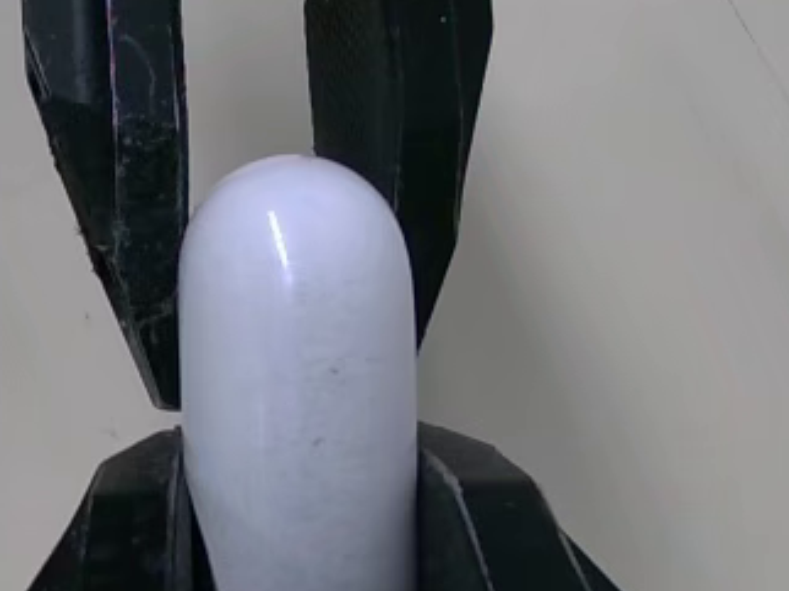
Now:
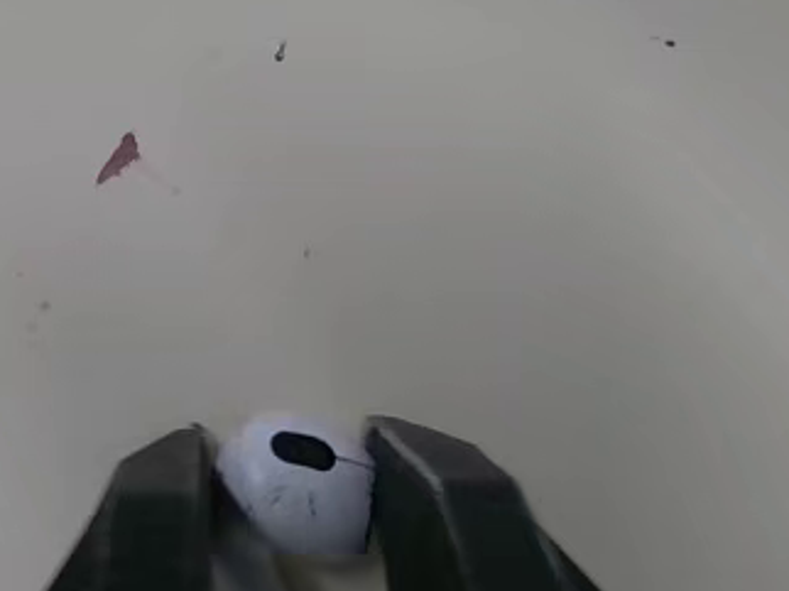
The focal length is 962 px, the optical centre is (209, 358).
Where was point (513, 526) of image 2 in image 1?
on the gripper
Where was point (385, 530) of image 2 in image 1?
on the gripper
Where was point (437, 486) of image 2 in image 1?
on the gripper
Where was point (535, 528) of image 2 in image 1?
on the gripper
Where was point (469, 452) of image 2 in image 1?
on the gripper
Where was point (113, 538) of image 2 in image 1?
on the gripper
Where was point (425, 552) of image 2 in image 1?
on the gripper
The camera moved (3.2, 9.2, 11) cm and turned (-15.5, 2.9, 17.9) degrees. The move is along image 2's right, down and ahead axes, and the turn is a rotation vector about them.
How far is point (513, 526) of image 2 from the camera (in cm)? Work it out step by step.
Match in image 1: it moves with the camera, so can't triangulate
Estimated depth ≈ 7.5 cm
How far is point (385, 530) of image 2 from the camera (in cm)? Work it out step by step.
Match in image 1: it moves with the camera, so can't triangulate
Estimated depth ≈ 9.1 cm
